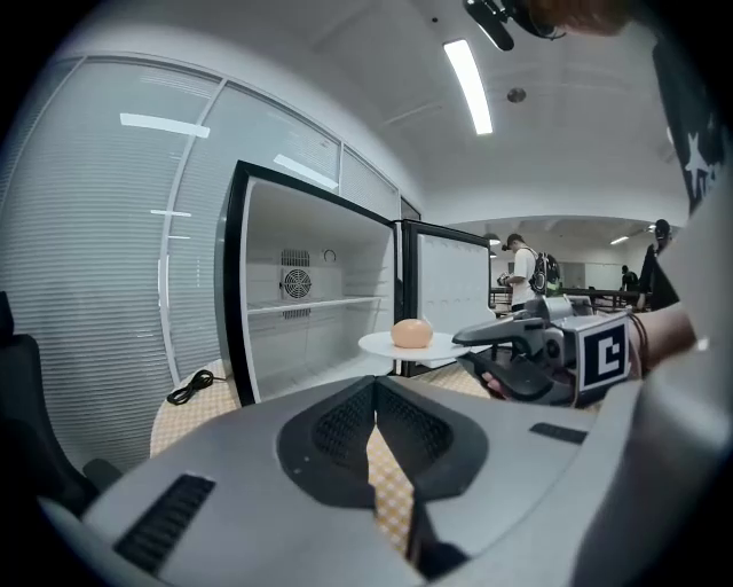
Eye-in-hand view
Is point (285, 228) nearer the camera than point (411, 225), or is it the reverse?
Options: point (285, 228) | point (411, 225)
point (285, 228)
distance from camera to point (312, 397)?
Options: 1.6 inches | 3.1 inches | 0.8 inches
3.1 inches
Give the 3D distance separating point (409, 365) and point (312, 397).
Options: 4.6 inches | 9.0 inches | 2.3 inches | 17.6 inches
17.6 inches
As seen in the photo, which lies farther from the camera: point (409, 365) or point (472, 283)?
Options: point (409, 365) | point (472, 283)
point (472, 283)
